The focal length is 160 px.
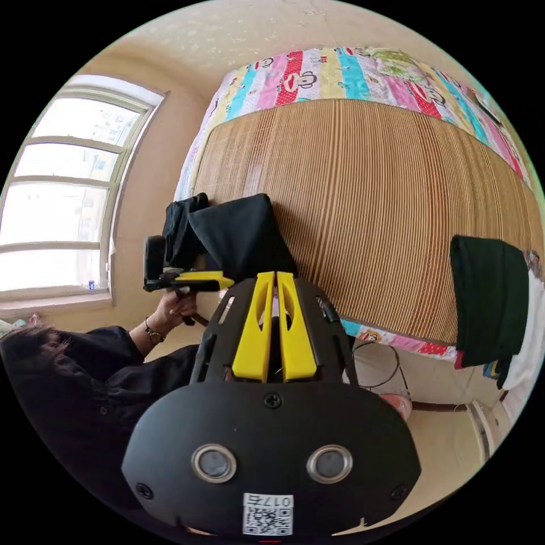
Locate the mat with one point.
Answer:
(397,216)

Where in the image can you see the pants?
(238, 233)

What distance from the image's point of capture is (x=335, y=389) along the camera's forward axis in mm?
48

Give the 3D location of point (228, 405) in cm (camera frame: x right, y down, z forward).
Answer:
(-1.5, 4.2, 4.3)

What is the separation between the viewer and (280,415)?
41mm

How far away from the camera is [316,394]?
0.046m

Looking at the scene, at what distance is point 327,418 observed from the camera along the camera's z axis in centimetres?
3.9

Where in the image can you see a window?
[62, 198]

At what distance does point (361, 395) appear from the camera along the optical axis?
0.044m

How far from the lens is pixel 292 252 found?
428mm

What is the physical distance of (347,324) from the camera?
368mm

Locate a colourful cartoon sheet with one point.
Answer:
(340, 71)

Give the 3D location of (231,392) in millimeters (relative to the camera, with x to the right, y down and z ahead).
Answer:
(-15, 39, 47)

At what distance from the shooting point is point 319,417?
0.131 ft
